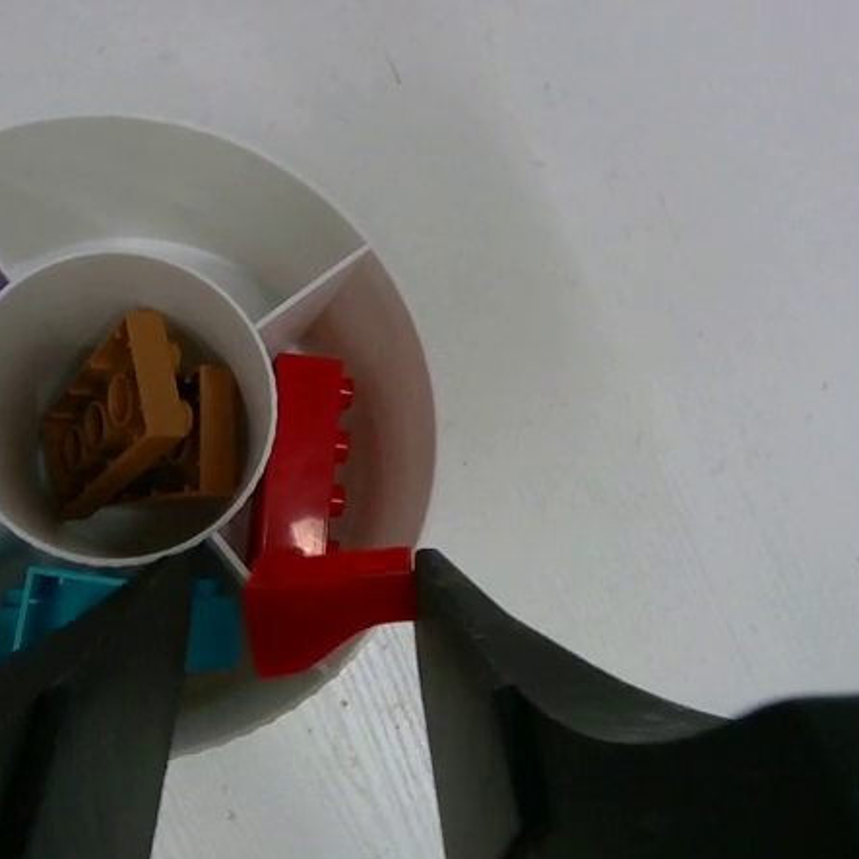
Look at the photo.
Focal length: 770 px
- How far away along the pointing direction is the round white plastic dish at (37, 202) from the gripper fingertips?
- 0.097 metres
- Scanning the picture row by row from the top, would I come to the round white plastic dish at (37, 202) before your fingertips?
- Yep
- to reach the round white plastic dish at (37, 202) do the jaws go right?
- Nope
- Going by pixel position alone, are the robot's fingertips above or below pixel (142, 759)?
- Above
